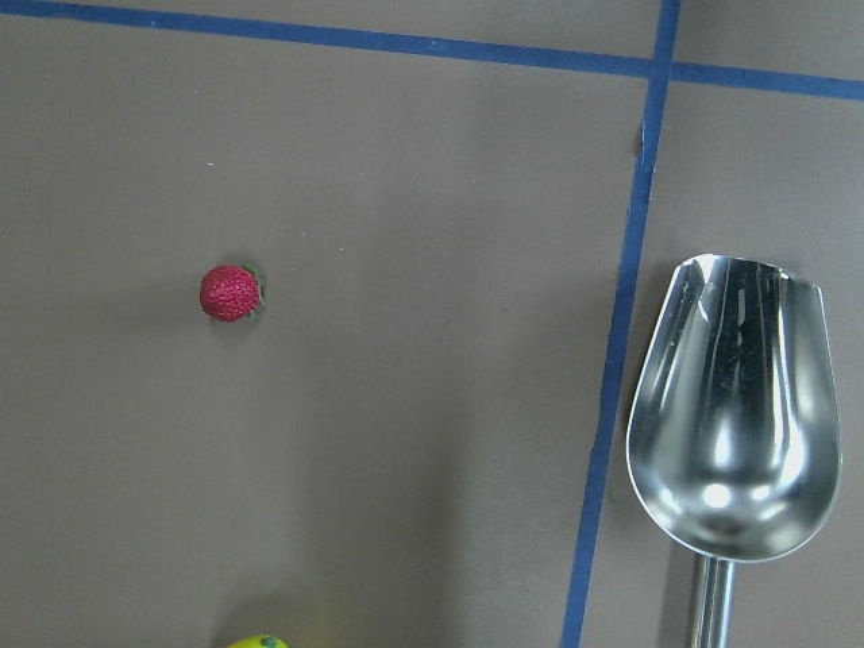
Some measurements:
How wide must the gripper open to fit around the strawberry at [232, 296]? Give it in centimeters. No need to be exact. Looks like 3 cm.
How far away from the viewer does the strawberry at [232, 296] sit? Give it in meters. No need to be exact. About 0.33 m from the camera.
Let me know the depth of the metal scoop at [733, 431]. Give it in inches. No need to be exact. Approximately 12 in.
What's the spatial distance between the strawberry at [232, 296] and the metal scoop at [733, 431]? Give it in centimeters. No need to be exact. Roughly 26 cm.
